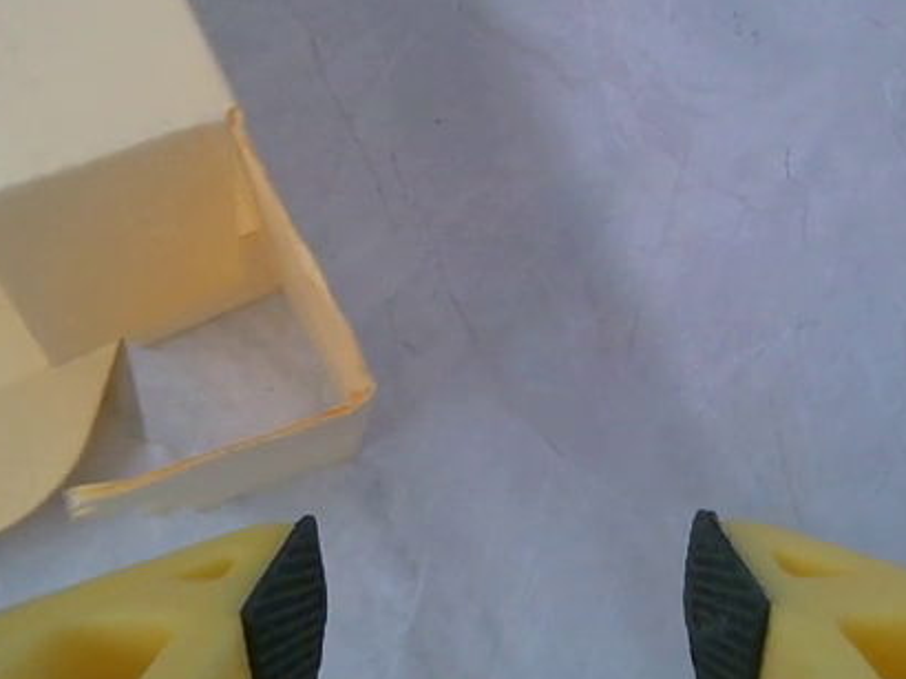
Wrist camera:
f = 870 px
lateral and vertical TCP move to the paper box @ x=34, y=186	6 cm to the left, 3 cm up
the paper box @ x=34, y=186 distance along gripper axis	4 cm
